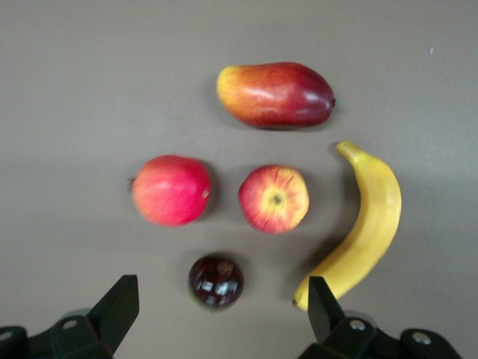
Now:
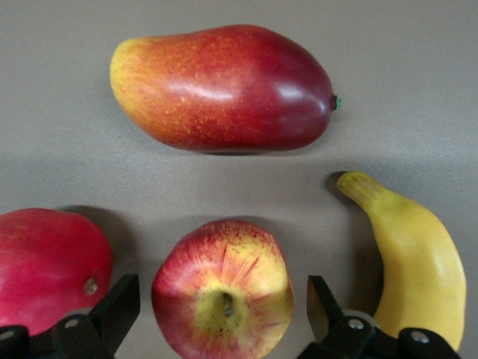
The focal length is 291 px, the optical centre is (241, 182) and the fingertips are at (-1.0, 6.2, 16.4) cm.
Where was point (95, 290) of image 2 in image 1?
[206, 195]
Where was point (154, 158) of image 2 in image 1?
[234, 131]
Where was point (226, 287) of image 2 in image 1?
[277, 190]
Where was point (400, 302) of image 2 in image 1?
[366, 211]
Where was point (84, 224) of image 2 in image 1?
[197, 164]
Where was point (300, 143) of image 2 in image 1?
[315, 123]
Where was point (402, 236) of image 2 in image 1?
[369, 176]
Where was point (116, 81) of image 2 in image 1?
[223, 89]
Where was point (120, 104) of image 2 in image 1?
[222, 101]
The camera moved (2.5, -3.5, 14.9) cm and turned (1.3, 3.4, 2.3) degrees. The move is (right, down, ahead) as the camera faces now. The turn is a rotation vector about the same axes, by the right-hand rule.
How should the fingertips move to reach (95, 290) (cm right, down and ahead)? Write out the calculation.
Match in image 1: (206, 195)
Lens distortion: small
Corrected for the turn = (206, 195) rotated by (-1.3, -3.4, -2.3) degrees = (189, 204)
Disparity in x = 189 - 95 = 94 px
Pixels from centre = 189 - 241 = -52 px
Depth = (focal length * move right - pixels from centre * move ahead) / disparity = (291 * 2.5 - (-52) * 14.9) / 94 = (727.5 - (-774.8)) / 94 = 1502.3 / 94 = 16.0 cm
Right of the camera = (x - centre x) * depth / focal length = (95 - 241) * 16.0 / 291 = -8.0 cm
Down from the camera = (y - centre y) * depth / focal length = (290 - 182) * 16.0 / 291 = 5.9 cm
From the fingertips = (right, down, depth) - fingertips = (-8.0, 5.9, 16.0) - (-1.0, 6.2, 16.4) = (-7.0, -0.3, -0.4) cm
Between the fingers? no
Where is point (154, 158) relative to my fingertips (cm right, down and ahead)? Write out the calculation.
Match in image 1: (234, 131)
Lens distortion: small
Corrected for the turn = (234, 131) rotated by (-1.3, -3.4, -2.3) degrees = (215, 138)
Disparity in x = 215 - 154 = 61 px
Pixels from centre = 215 - 241 = -26 px
Depth = (focal length * move right - pixels from centre * move ahead) / disparity = (291 * 2.5 - (-26) * 14.9) / 61 = (727.5 - (-387.4)) / 61 = 1114.9 / 61 = 18.3 cm
Right of the camera = (x - centre x) * depth / focal length = (154 - 241) * 18.3 / 291 = -5.5 cm
Down from the camera = (y - centre y) * depth / focal length = (158 - 182) * 18.3 / 291 = -1.5 cm
From the fingertips = (right, down, depth) - fingertips = (-5.5, -1.5, 18.3) - (-1.0, 6.2, 16.4) = (-4.5, -7.7, 1.9) cm
Between the fingers? no
